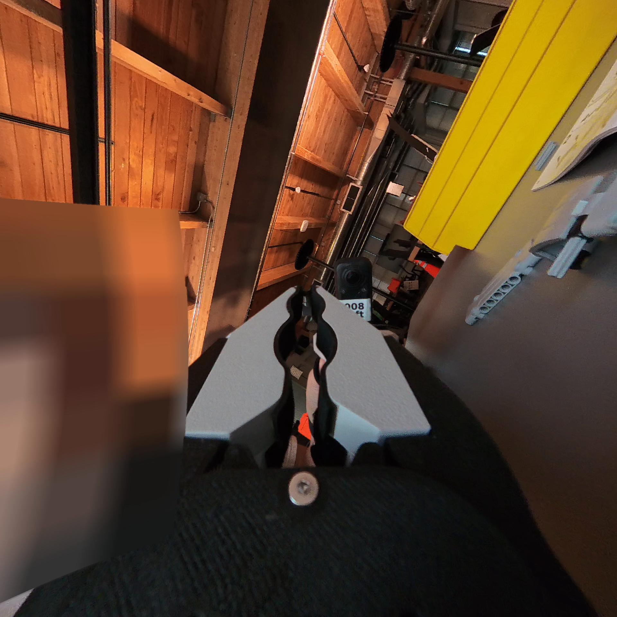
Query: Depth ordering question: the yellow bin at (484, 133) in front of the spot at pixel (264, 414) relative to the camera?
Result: Nope
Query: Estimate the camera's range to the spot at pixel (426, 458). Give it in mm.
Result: 59 millimeters
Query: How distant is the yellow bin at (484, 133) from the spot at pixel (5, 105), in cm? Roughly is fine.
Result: 276 centimeters
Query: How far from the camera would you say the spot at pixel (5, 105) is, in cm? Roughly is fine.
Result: 166 centimeters
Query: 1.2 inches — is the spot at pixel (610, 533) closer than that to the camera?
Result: Nope
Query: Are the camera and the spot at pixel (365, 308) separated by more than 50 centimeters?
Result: Nope
